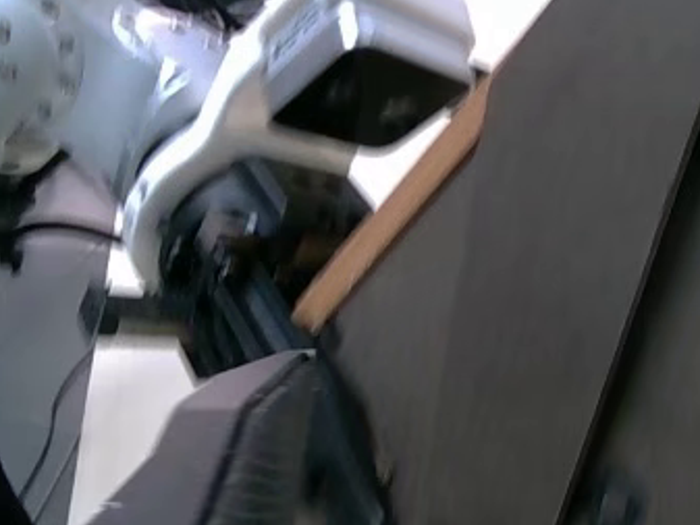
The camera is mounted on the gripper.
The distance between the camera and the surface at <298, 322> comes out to 0.19 m.
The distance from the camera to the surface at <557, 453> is 0.13 m.
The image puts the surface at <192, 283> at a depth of 0.21 m.
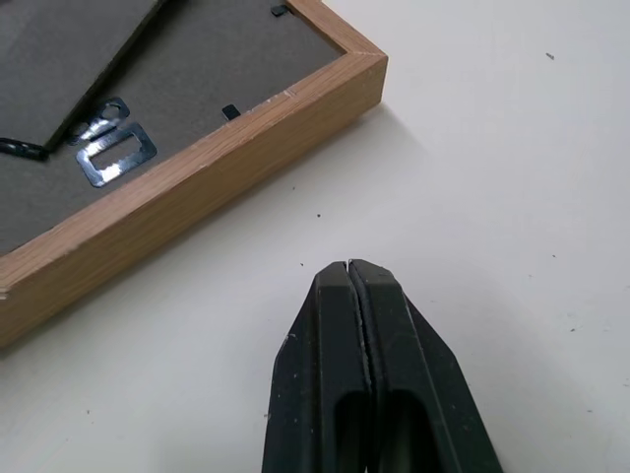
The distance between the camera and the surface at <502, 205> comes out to 0.12 m.
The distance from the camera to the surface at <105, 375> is 0.10 m.
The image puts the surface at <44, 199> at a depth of 0.11 m.
